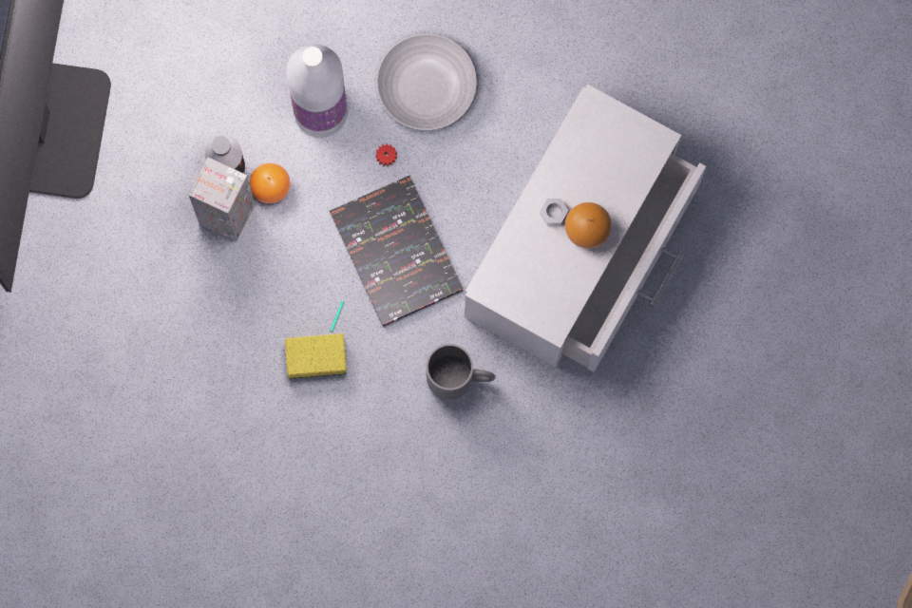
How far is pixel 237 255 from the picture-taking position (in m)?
4.458

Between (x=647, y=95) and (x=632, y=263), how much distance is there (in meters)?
0.290

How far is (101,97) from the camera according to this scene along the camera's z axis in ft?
14.767

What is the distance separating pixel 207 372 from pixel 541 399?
0.539 metres

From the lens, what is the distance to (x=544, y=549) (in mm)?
4363

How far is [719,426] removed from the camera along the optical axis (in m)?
4.406

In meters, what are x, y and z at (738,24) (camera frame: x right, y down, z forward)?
(0.468, -0.464, 4.545)

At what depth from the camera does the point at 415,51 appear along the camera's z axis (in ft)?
14.819

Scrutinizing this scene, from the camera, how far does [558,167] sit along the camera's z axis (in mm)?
4320

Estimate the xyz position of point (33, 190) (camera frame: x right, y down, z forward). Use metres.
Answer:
(-0.688, -0.185, 4.468)

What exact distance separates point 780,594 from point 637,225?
63.6cm

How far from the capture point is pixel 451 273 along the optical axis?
4440 mm

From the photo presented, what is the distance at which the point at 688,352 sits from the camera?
4430mm

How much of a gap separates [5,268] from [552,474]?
3.031ft

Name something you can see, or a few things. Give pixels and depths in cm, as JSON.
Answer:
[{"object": "sponge", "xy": [315, 355], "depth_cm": 439.2}, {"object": "gear", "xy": [386, 151], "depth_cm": 447.8}]
